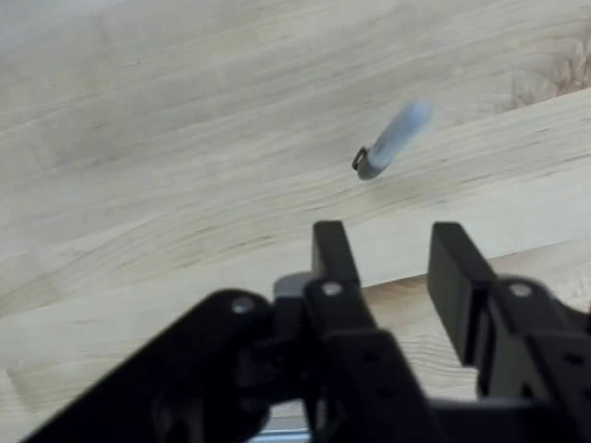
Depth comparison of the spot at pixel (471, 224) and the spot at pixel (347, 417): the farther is the spot at pixel (471, 224).
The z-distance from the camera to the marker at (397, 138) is 352 millimeters.
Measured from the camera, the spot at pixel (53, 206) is 420 millimeters away.
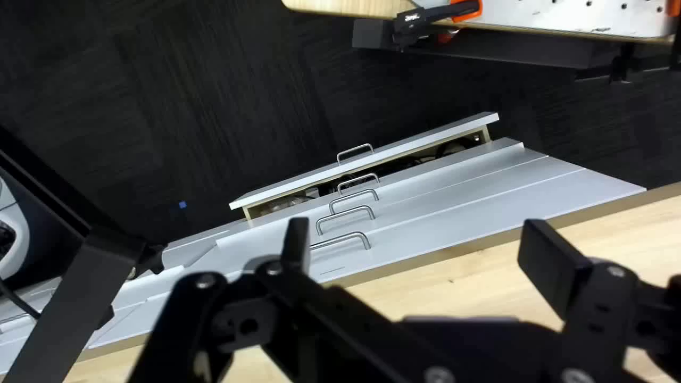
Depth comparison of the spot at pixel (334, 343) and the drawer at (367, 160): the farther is the drawer at (367, 160).
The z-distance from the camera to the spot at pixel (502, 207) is 532 millimeters.
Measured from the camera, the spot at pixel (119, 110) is 1358 millimeters away.
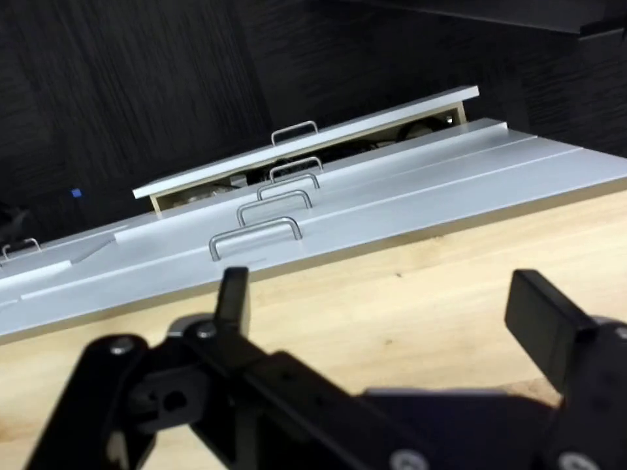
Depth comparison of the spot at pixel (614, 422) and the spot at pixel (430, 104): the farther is the spot at pixel (430, 104).
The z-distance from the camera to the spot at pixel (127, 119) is 1269 millimeters.
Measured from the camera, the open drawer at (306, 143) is 1029 millimeters away.
